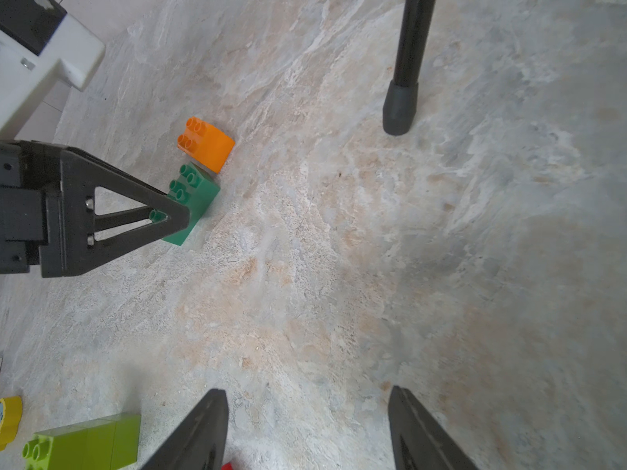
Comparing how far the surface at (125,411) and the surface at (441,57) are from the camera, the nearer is the surface at (441,57).
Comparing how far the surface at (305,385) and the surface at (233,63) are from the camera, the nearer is the surface at (305,385).
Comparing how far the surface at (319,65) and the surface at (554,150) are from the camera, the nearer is the surface at (554,150).
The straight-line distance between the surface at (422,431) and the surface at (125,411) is 26.5 centimeters.
